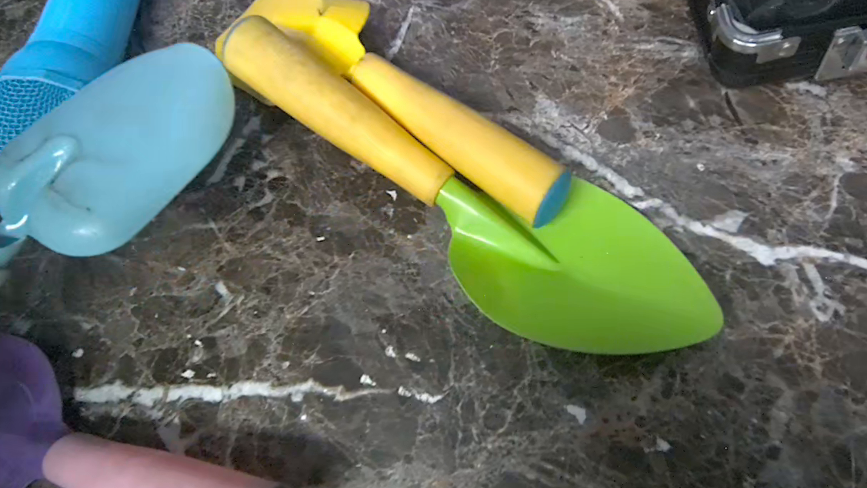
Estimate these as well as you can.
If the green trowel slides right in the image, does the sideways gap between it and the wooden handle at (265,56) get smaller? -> No
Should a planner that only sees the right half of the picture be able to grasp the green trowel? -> Yes
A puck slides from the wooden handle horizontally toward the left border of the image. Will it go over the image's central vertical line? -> No
